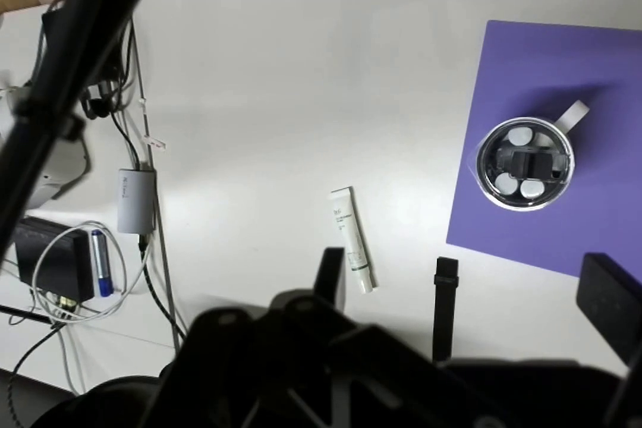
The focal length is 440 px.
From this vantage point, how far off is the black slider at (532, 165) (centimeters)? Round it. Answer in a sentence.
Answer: The black slider at (532, 165) is at a depth of 39 cm.
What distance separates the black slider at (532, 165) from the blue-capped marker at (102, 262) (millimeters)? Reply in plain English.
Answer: Straight-line distance, the black slider at (532, 165) to the blue-capped marker at (102, 262): 771 mm.
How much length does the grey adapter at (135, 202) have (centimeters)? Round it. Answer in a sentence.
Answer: A ruler laid along the grey adapter at (135, 202) would read about 11 cm.
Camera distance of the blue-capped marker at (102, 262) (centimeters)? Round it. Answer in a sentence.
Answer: The blue-capped marker at (102, 262) appears at a camera distance of 79 cm.
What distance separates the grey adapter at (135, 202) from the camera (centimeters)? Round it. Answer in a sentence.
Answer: The grey adapter at (135, 202) sits 70 cm from the camera.
